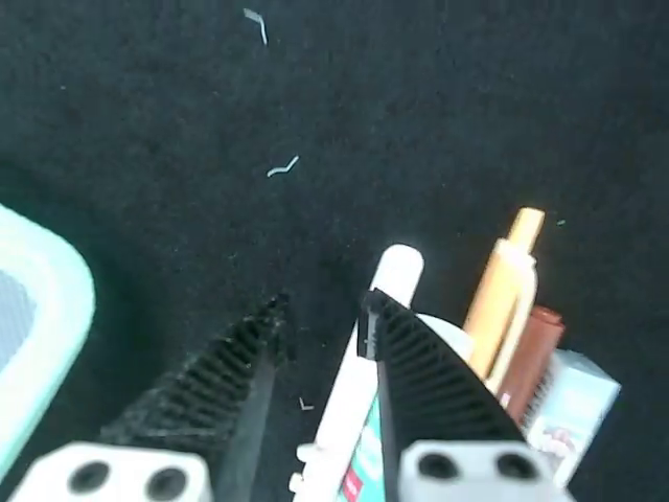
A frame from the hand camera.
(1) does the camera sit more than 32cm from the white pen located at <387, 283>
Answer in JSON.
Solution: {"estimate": false}
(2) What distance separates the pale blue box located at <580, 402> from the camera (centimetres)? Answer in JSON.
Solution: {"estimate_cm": 14.1}
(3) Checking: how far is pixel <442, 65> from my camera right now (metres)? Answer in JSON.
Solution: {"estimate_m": 0.126}
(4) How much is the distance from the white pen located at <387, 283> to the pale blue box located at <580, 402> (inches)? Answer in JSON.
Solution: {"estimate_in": 2.6}
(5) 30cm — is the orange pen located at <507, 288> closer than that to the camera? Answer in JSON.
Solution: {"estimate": true}
